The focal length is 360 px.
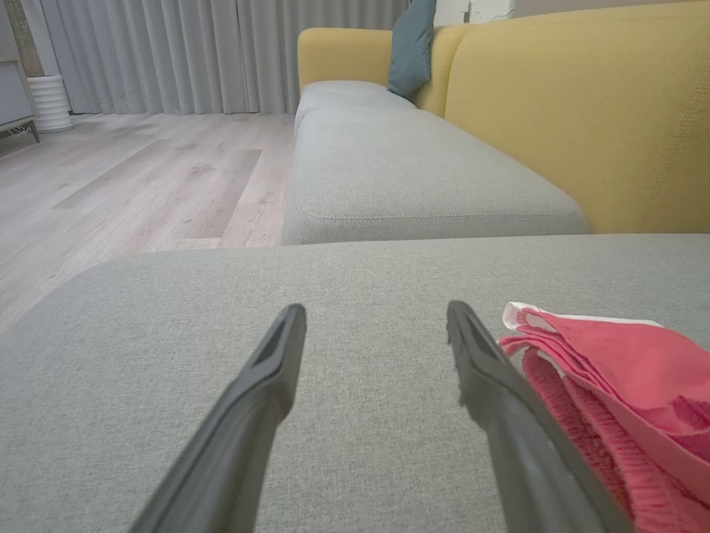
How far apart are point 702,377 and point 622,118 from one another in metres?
0.617

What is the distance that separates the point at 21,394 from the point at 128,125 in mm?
3275

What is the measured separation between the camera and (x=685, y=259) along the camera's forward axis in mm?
389

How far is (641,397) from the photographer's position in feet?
0.529

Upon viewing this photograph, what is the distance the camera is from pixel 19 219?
1388 millimetres

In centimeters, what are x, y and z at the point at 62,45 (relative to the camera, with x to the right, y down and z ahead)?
(-244.5, -184.9, 308.3)

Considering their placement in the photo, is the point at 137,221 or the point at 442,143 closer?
the point at 442,143

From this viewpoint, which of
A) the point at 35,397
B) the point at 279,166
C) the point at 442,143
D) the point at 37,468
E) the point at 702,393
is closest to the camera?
the point at 702,393

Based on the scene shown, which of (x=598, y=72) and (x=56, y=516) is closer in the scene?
(x=56, y=516)

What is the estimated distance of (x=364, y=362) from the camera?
256 mm

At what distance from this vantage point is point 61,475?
0.635ft

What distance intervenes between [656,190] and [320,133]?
799 mm

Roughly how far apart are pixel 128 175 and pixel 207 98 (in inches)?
75.54

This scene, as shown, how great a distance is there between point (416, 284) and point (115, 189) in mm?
1787

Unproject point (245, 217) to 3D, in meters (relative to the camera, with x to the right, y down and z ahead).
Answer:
(-0.415, -0.187, 1.413)

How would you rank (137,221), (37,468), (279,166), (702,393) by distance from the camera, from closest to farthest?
(702,393), (37,468), (137,221), (279,166)

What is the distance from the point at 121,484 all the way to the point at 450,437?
0.182 m

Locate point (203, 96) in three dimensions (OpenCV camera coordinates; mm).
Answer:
(-1363, -1534, 3370)

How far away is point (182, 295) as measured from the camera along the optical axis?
34.2cm

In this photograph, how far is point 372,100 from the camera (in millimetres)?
1671

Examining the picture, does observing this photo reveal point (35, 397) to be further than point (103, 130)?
No

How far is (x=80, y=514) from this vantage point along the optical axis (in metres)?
0.176

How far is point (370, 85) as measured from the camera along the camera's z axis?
7.335 feet
